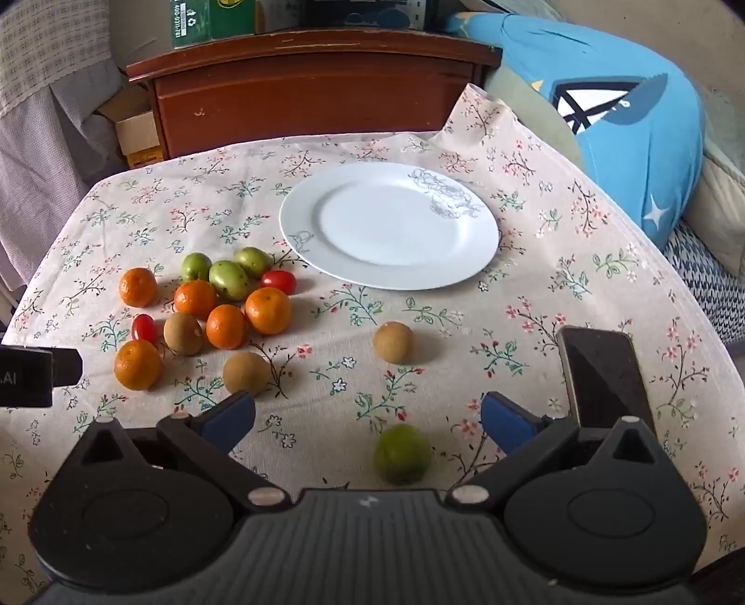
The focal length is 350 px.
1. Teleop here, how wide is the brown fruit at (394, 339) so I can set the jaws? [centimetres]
2.5 cm wide.
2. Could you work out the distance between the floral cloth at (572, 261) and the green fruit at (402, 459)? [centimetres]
Somewhere around 23.9 cm.
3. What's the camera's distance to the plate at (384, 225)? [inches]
Looks like 12.5 in.
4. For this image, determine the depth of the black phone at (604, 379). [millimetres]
About 208 mm.
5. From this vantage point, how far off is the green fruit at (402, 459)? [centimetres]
Approximately 15.8 cm.
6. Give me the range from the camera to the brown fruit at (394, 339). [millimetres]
Depth: 211 mm.
